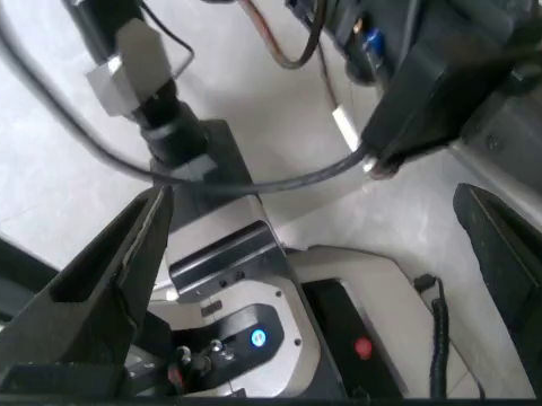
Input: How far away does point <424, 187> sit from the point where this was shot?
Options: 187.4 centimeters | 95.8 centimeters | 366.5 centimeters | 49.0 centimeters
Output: 95.8 centimeters
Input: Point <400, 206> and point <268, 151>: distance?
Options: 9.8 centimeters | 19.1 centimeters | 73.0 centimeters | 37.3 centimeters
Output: 37.3 centimeters
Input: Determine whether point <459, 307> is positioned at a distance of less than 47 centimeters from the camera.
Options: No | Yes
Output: No
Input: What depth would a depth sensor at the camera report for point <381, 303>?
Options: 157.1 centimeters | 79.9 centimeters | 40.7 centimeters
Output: 79.9 centimeters
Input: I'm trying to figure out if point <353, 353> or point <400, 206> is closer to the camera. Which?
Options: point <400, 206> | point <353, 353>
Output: point <353, 353>
